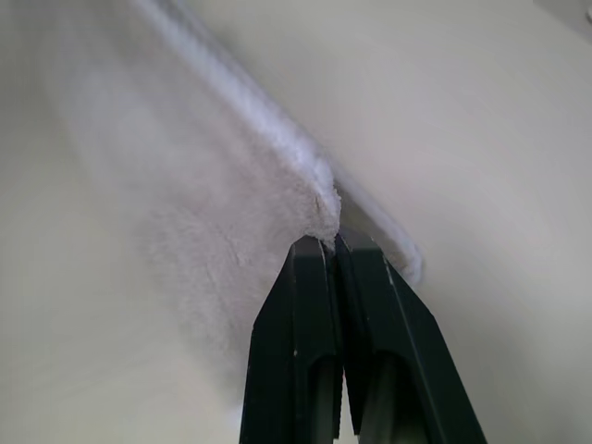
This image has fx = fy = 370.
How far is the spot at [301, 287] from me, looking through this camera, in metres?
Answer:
0.068 metres
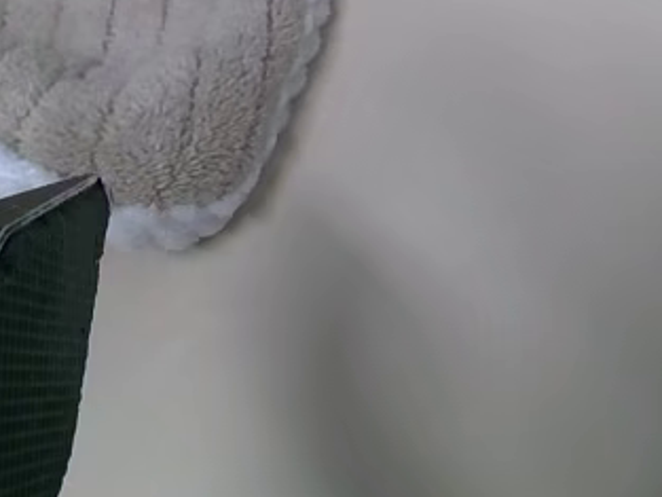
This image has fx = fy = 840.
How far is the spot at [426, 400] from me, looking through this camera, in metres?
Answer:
0.140 metres
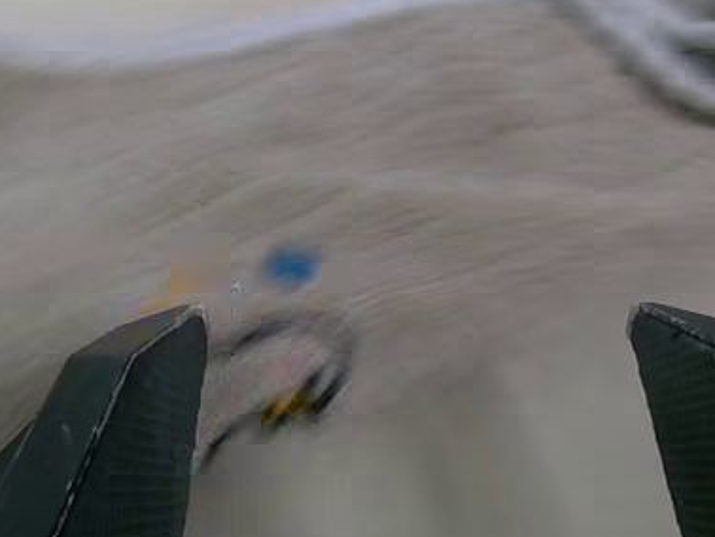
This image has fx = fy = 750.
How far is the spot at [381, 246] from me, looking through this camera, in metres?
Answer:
0.144 metres
